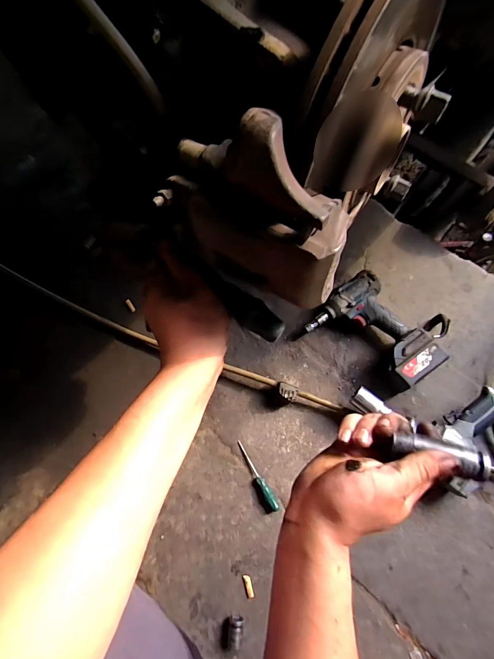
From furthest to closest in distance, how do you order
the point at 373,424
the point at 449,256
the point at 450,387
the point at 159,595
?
the point at 449,256
the point at 450,387
the point at 159,595
the point at 373,424

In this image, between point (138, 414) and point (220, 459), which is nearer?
point (138, 414)

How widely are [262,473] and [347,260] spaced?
0.47 metres

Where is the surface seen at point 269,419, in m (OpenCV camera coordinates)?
(0.044, 0.176, 0.673)

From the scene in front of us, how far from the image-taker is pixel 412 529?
2.024ft

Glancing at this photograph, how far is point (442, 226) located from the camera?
100.1 centimetres

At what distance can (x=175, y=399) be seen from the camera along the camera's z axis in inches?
11.11

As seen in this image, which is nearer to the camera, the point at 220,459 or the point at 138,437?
the point at 138,437

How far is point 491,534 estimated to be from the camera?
0.62 m

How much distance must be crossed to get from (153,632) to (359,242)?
718 millimetres

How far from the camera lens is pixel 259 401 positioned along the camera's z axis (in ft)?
2.26

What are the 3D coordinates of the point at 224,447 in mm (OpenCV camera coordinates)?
(-43, 227, 662)

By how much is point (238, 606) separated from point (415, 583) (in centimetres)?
31.0

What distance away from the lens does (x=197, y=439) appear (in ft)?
2.19

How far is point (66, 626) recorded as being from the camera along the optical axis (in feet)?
0.71

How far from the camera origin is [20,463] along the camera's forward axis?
703mm

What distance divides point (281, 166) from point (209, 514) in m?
0.62

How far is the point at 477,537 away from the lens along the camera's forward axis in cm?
61.7

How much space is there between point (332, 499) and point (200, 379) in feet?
0.48

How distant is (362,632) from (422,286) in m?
0.66

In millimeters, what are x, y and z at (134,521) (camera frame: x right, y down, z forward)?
(-83, 143, 255)

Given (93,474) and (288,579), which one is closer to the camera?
(93,474)

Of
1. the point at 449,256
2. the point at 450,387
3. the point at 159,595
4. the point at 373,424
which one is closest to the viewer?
the point at 373,424
